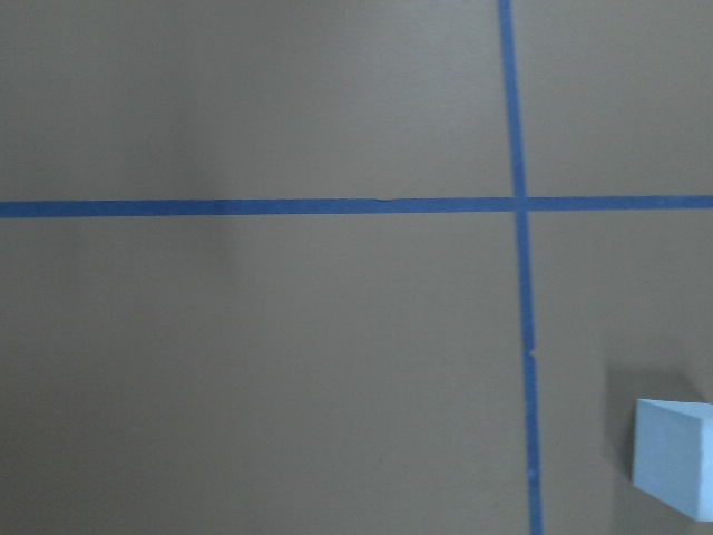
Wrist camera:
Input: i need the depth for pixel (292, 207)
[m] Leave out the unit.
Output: 0.336
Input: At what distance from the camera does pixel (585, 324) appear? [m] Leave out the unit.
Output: 0.364
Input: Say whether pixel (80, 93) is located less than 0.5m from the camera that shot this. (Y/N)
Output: Y
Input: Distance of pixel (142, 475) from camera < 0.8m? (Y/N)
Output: Y
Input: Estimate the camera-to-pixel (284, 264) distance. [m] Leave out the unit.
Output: 0.334
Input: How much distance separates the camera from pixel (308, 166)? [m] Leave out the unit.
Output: 0.338
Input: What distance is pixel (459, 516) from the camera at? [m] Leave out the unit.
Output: 0.348
